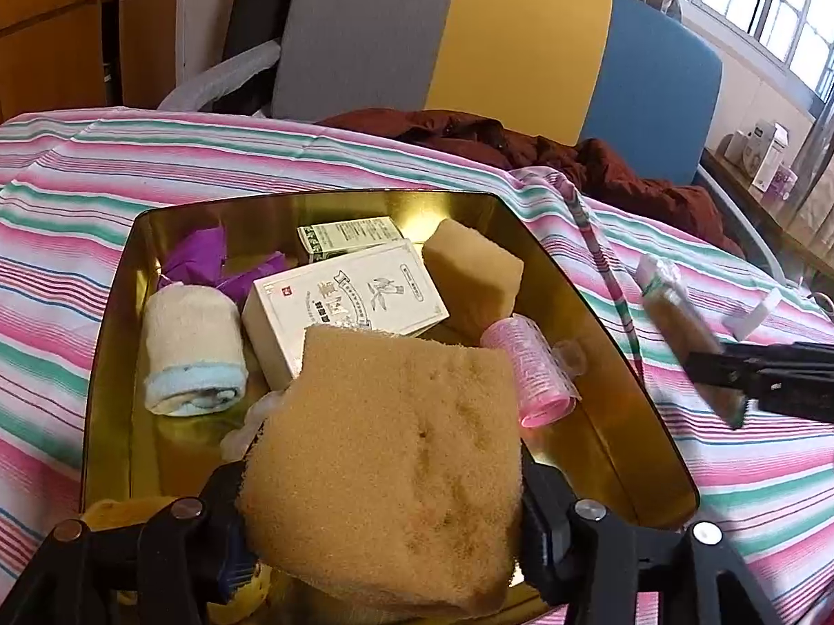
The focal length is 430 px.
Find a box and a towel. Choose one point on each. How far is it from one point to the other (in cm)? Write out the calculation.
Box: at (382, 289), depth ≈ 22.2 cm
Towel: at (194, 336), depth ≈ 20.1 cm
Offset across the image ≈ 9.8 cm
Depth offset = 22.2 - 20.1 = 2.1 cm
Total distance = √(offset across the image² + depth offset²) = √(9.8² + 2.1²) = 10.0 cm
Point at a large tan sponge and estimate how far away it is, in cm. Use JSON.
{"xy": [382, 482], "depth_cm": 8.3}
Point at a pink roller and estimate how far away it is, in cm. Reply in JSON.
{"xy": [547, 395], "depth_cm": 21.9}
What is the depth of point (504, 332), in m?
0.248
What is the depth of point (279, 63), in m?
0.893
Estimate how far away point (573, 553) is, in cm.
6.8
